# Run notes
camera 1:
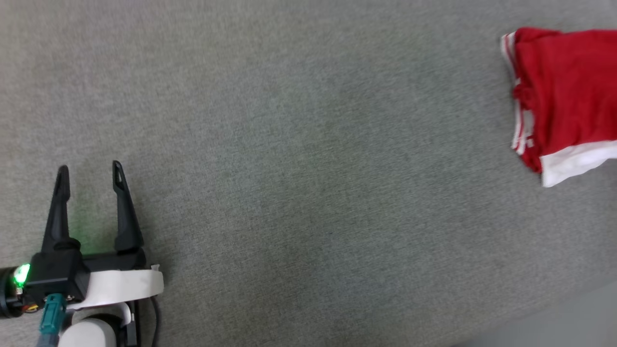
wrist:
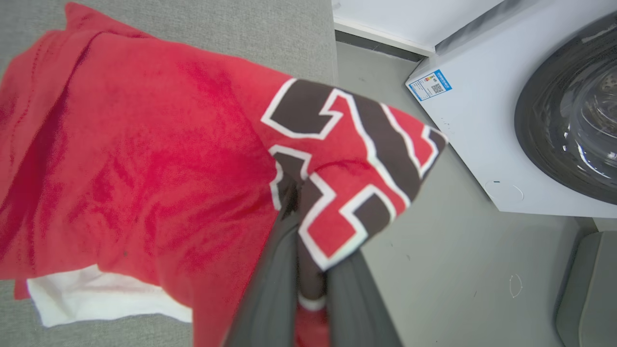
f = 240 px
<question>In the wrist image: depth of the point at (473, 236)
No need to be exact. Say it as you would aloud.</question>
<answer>eighty-five centimetres</answer>
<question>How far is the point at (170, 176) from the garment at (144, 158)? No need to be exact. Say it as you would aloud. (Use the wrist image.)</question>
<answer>two centimetres</answer>
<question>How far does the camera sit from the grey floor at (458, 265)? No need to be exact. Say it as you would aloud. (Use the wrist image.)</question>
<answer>eighty centimetres</answer>
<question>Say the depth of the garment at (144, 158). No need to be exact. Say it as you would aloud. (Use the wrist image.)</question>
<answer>fourteen centimetres</answer>
